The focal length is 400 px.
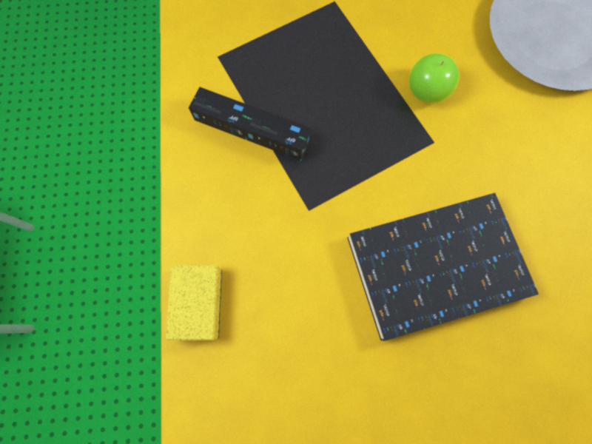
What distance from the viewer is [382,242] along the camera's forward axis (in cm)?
60.9

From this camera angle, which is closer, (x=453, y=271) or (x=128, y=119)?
(x=453, y=271)

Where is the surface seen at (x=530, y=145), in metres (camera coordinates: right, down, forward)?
(0.396, -0.129, 0.680)

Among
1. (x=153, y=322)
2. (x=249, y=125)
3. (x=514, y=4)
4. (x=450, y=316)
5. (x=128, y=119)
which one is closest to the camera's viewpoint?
(x=450, y=316)

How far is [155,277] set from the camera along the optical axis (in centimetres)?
149.9

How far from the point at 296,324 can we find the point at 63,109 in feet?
5.135

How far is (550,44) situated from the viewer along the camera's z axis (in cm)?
72.5

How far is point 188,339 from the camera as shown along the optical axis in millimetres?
565

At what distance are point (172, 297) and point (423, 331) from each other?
0.374 metres

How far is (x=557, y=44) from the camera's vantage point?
72.5 cm

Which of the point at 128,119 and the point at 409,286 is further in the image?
the point at 128,119

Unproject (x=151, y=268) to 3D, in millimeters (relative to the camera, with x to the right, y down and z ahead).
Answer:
(-541, 173, 1507)

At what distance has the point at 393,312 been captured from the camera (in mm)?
583

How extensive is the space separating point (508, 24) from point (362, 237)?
1.614 feet

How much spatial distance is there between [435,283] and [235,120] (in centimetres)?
39.6

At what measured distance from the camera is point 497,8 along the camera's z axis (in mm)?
725

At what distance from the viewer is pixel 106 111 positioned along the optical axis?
1.670 m
